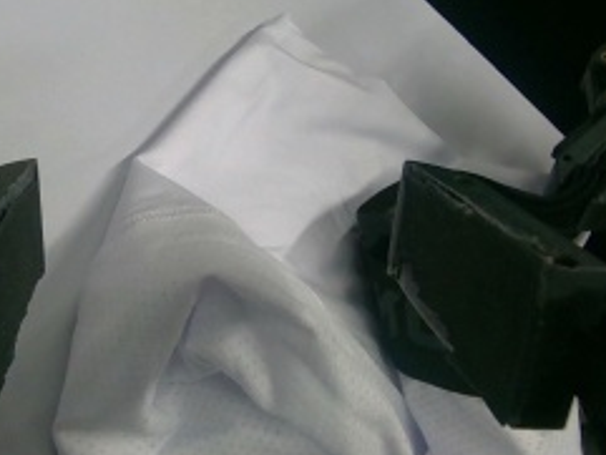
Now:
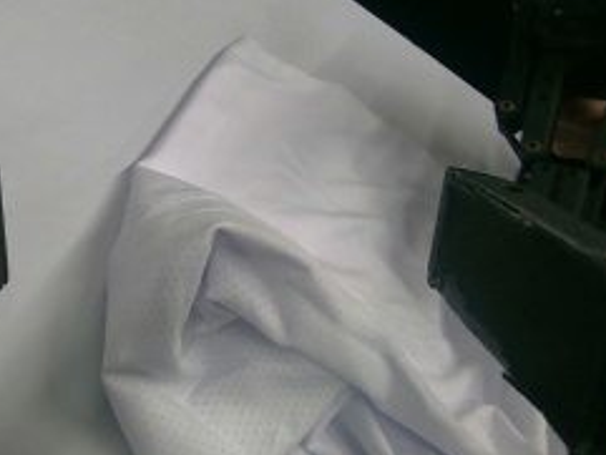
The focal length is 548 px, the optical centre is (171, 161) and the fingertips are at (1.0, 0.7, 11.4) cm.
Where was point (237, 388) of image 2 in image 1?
[215, 454]
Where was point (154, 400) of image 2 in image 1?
out of view
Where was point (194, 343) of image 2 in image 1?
[172, 390]
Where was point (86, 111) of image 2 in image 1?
[88, 88]
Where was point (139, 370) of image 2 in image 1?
[99, 428]
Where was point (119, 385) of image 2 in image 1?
[72, 444]
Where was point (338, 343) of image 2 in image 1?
[335, 421]
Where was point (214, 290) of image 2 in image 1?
[197, 340]
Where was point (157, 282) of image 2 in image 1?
[135, 318]
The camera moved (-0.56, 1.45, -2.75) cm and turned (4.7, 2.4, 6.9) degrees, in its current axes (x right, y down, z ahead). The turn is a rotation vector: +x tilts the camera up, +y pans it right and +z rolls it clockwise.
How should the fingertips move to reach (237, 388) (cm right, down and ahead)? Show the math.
In image 1: (215, 454)
Lens distortion: small
Without the rotation = (215, 454) rotated by (-4.7, -2.4, -6.9) degrees = (233, 507)
Parallax in y = 507 − 388 = 119 px
Pixels from centre = 507 − 161 = 346 px
Depth = (focal length × move down − pixels from centre × move ahead) ÷ parallax = (548 × 1.45 − 346 × (-2.75)) ÷ 119 = (794.6 − (-951.5)) ÷ 119 = 1746.1 ÷ 119 = 14.7 cm
Right of the camera = (x − centre x) × depth ÷ focal length = (237 − 171) × 14.7 ÷ 548 = 1.8 cm
Down from the camera = (y − centre y) × depth ÷ focal length = (388 − 161) × 14.7 ÷ 548 = 6.1 cm
From the fingertips = (right, down, depth) − fingertips = (1.8, 6.1, 14.7) − (1.0, 0.7, 11.4) = (0.8, 5.4, 3.3) cm
Would the fingertips close on that exact spot? no
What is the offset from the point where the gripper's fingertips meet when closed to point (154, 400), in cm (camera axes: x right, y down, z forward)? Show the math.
In image 1: out of view, so can't triangulate
Depth ≈ 14.4 cm
Right of the camera = (x − centre x) × depth ÷ focal length = (154 − 171) × 14.4 ÷ 548 = -0.4 cm
Down from the camera = (y − centre y) × depth ÷ focal length = (400 − 161) × 14.4 ÷ 548 = 6.3 cm
From the fingertips = (right, down, depth) − fingertips = (-0.4, 6.3, 14.4) − (1.0, 0.7, 11.4) = (-1.4, 5.6, 3.0) cm
Would the fingertips close on that exact spot? no
